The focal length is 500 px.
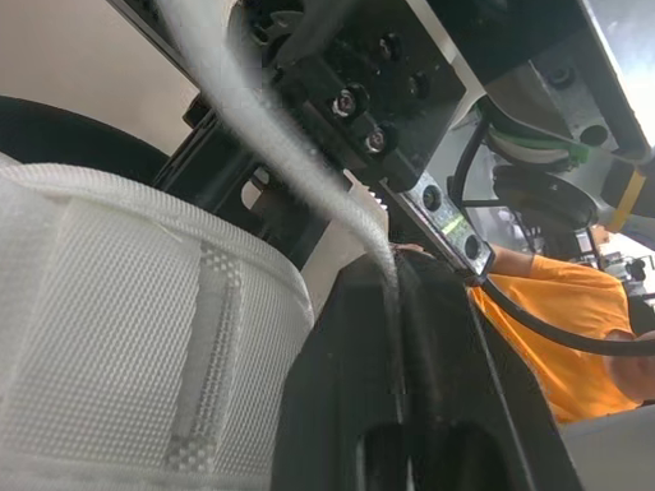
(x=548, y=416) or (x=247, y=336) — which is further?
(x=247, y=336)

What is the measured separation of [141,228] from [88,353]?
20 millimetres

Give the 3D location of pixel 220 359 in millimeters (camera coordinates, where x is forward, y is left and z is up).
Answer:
(81, 17, -18)

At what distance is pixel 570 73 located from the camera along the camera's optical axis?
0.240ft

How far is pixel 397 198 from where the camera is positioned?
0.100 m

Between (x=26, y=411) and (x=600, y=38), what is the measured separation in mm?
87

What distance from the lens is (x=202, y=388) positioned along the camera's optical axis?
7.8cm

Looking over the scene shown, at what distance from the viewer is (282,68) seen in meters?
0.088

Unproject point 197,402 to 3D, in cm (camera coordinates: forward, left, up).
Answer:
(7.6, 2.0, -2.4)

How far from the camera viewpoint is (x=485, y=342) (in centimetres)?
6.4

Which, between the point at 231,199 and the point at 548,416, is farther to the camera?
the point at 231,199

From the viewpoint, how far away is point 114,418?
0.069m

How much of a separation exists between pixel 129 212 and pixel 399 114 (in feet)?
0.164

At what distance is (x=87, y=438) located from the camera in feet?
0.220

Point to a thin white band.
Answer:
[278,138]

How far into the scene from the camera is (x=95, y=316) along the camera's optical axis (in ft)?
0.234
